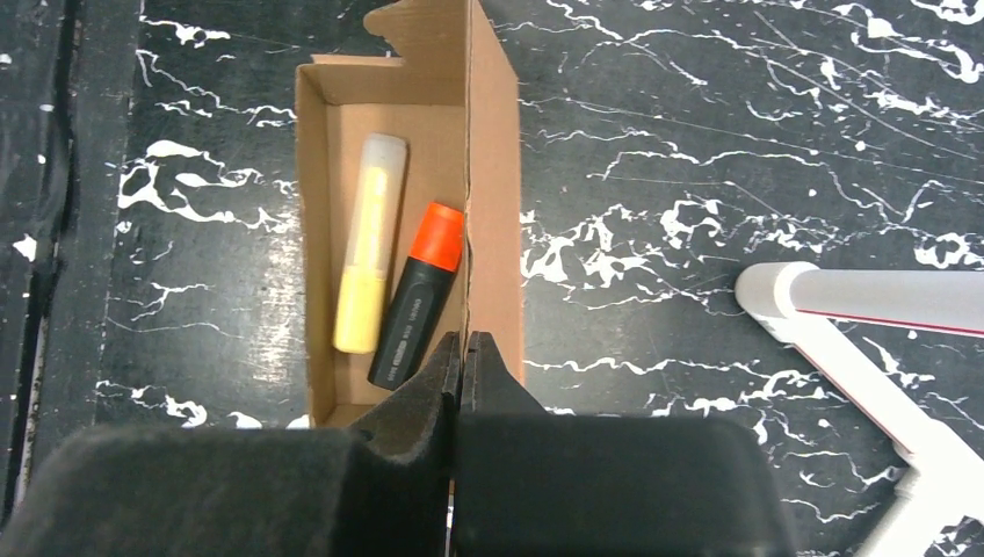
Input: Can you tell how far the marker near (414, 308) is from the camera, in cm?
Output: 26.5 cm
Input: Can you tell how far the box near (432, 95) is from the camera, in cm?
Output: 26.6 cm
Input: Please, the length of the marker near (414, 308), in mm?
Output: 101 mm
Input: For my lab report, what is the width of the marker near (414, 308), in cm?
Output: 2.6 cm
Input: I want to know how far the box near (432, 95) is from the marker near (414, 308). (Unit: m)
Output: 0.113 m
